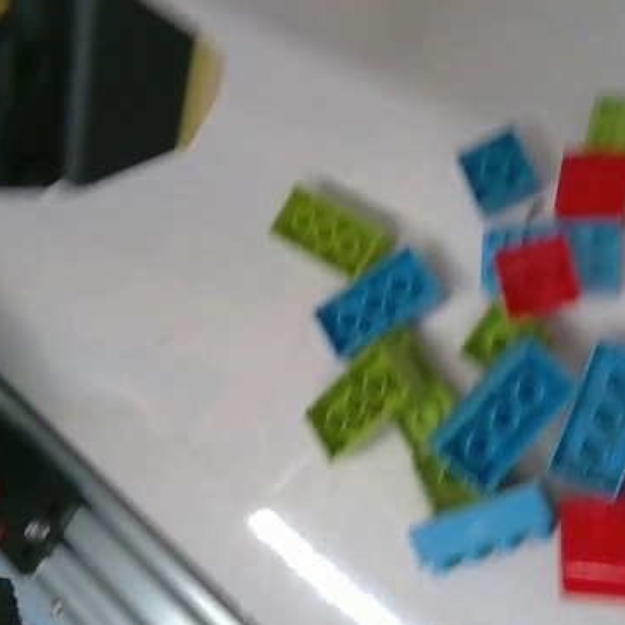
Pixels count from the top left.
1. To correct an aim that landed on the translucent lime brick at (342, 239) when the blue brick at (480, 441) was the target, which way in the image should it move, left or right?
Right
2. If the photo were rotated 180 degrees, which side of the blue brick at (480, 441) would the translucent lime brick at (342, 239) be on, left or right?
Right
